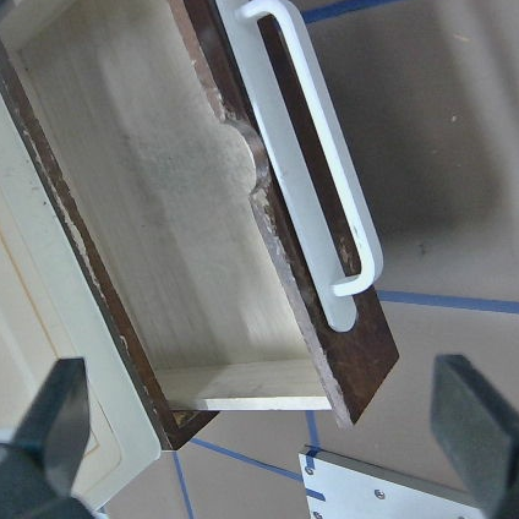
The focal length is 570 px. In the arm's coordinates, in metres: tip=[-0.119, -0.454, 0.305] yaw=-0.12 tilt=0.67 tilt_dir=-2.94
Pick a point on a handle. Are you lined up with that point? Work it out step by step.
Handle: at (239, 14)
Going straight down, the gripper lands at: (518, 133)
Offset right in the picture ≈ -0.111 m
Offset up in the picture ≈ 0.080 m
Picture right, in the arm's axes = (cos(yaw), sin(yaw)) = (cos(-0.12), sin(-0.12)) = (0.993, -0.120)
Picture up, in the arm's axes = (-sin(yaw), cos(yaw)) = (0.120, 0.993)
Move = offset right × picture right + offset up × picture up = -0.111 × (0.993, -0.120) + 0.080 × (0.120, 0.993) = (-0.101, 0.093) m
Target = tip + move = (-0.119, -0.454) + (-0.101, 0.093) = (-0.220, -0.361) m
Distance to move = √((-0.101)² + 0.093²) = 0.137 m
Lined up (within 0.02 m)? 0.137 ≥ 0.02, so no
